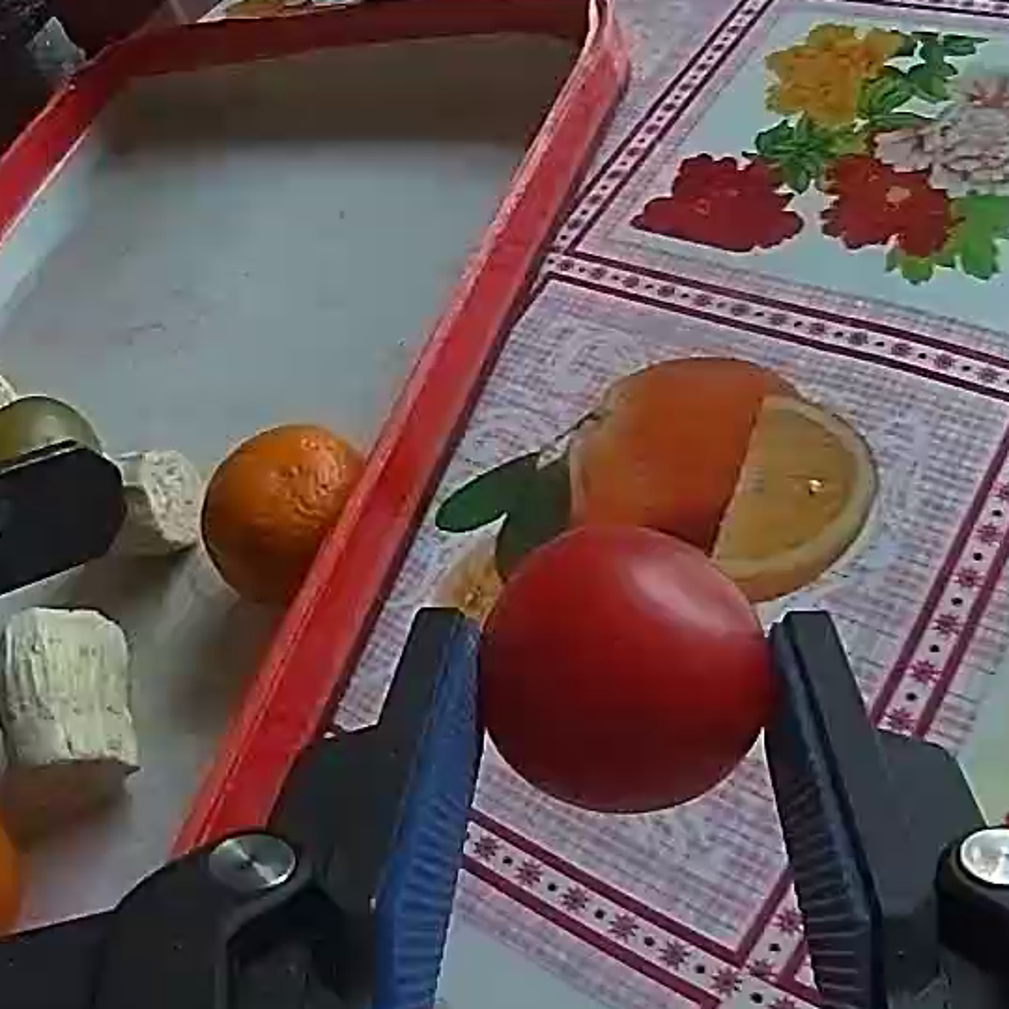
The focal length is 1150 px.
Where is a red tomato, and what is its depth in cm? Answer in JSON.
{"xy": [621, 658], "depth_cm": 11.2}
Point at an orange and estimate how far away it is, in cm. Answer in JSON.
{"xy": [279, 490], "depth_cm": 20.9}
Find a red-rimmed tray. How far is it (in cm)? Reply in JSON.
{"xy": [236, 228], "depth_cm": 32.2}
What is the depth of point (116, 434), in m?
0.280
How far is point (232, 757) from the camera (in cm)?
17.4
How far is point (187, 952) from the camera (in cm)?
6.8
